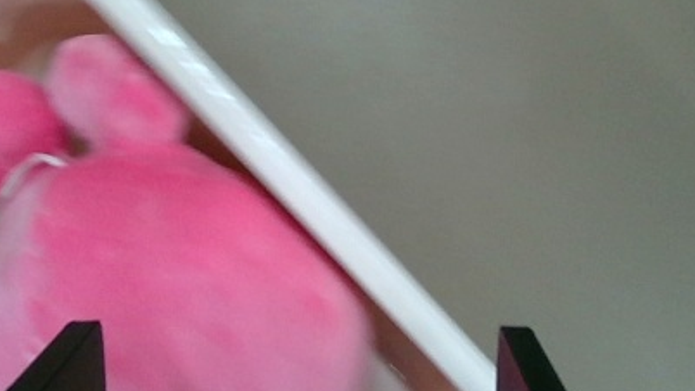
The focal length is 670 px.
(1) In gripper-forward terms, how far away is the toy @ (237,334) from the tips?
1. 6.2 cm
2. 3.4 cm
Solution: 1
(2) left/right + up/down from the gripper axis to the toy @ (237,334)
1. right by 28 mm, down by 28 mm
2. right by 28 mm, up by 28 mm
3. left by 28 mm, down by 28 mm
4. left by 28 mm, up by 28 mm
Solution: 3
